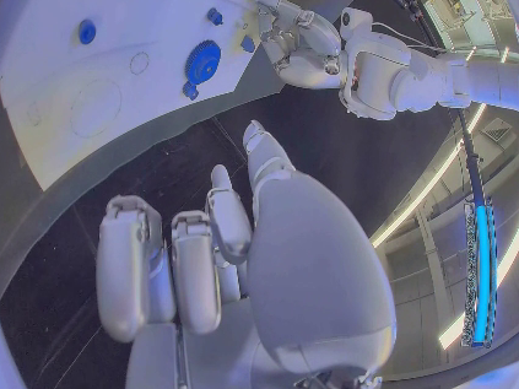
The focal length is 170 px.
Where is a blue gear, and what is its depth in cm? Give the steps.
Pixel: (203, 63)
Opposite edges: (195, 83), (210, 40)
Apparent size = √((210 − 195)² + (83 − 40)²) = 46 px
Real size ≈ 5.5 cm
Distance from the camera = focal length × real size / apparent size = 170 × 5.5 / 46 = 20.3 cm
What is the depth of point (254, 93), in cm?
50.5
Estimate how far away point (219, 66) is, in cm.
25.3
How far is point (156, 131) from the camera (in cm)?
23.8
